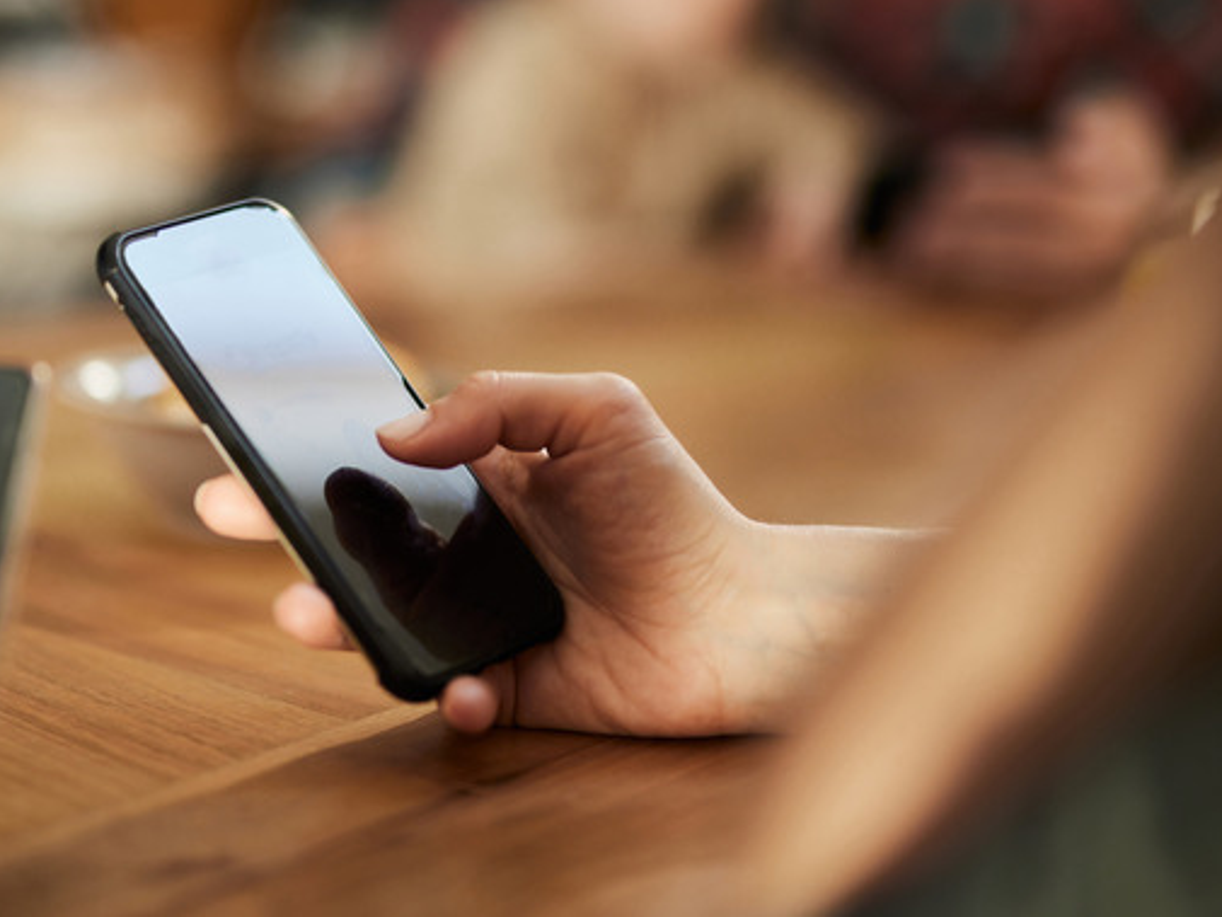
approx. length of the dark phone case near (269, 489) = 14.2cm
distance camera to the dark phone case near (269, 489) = 56.9cm
